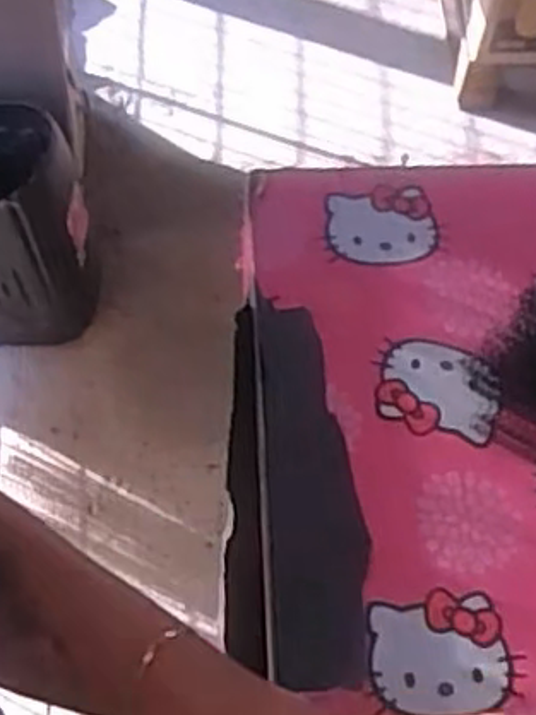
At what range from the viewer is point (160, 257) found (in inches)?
71.90

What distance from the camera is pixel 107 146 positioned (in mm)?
1928

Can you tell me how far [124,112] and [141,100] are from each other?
4.2 centimetres

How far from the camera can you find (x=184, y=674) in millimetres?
395

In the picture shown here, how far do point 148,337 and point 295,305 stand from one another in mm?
1085

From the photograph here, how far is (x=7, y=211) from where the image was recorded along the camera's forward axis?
1441mm

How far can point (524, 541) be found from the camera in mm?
635

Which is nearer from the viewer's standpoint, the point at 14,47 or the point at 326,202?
the point at 326,202

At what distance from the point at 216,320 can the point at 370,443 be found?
3.695 feet

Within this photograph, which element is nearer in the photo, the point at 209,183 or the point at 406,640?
the point at 406,640

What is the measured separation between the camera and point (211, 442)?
1665 mm

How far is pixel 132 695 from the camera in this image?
1.320 feet

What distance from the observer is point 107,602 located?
0.419 metres

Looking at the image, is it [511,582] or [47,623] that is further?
[511,582]

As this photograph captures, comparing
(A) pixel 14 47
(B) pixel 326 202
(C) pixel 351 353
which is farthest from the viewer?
(A) pixel 14 47

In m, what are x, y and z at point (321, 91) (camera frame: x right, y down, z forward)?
(0.104, -0.535, 2.127)

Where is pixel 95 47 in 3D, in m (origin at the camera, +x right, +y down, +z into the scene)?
(-0.367, -0.655, 2.192)

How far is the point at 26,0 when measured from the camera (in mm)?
1497

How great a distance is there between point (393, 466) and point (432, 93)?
160.1cm

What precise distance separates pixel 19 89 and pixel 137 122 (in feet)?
1.636

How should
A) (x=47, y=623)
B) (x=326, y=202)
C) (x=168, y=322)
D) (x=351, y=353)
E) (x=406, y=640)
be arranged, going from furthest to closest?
(x=168, y=322), (x=326, y=202), (x=351, y=353), (x=406, y=640), (x=47, y=623)

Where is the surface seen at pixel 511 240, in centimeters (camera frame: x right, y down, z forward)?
(17.3, -8.3, 76.4)

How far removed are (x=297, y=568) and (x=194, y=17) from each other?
1765mm
